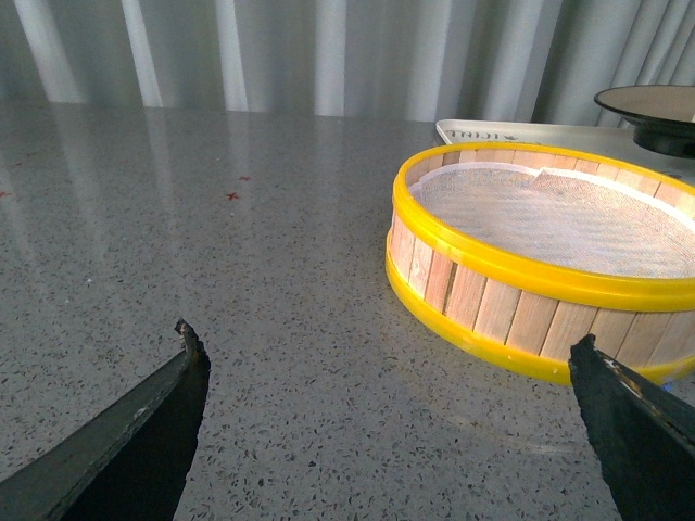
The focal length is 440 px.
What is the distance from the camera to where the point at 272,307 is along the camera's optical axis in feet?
0.90

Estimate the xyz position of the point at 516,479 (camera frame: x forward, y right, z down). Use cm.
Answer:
(18.3, 7.2, 9.0)

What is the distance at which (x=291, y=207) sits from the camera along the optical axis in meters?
0.40

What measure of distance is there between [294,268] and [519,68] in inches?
21.62

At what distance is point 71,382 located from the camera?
215 mm

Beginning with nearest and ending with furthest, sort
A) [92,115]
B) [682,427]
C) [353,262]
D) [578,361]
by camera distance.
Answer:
[682,427], [578,361], [353,262], [92,115]

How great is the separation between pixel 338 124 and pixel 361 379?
53.3 centimetres

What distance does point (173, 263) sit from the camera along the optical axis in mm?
313

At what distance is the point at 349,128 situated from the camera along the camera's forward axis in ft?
2.16

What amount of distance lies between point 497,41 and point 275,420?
0.68 meters

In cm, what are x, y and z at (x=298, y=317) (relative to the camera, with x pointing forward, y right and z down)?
(26.7, -3.0, 3.1)

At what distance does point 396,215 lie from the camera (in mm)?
279

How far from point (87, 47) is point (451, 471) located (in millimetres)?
790

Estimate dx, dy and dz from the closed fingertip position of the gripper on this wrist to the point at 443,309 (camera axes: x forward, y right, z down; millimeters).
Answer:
(148, 47, 3)

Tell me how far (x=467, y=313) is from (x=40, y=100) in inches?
31.75

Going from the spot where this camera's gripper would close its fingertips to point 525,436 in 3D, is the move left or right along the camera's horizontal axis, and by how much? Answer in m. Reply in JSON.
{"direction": "right", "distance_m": 0.075}

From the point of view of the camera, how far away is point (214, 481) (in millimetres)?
176

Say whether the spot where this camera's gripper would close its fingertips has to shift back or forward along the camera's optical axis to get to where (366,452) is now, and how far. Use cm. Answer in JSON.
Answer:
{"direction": "forward", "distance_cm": 8.9}

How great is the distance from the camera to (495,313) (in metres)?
0.23

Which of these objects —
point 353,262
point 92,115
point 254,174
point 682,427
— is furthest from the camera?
point 92,115

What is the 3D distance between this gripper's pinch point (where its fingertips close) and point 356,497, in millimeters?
101

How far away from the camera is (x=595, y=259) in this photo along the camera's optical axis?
28.8cm

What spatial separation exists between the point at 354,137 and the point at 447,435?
49.7 cm

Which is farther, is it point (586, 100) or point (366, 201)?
point (586, 100)

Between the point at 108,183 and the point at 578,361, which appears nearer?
the point at 578,361

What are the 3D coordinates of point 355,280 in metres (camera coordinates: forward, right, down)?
(0.305, 0.006, 0.010)

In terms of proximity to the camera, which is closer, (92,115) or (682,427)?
(682,427)
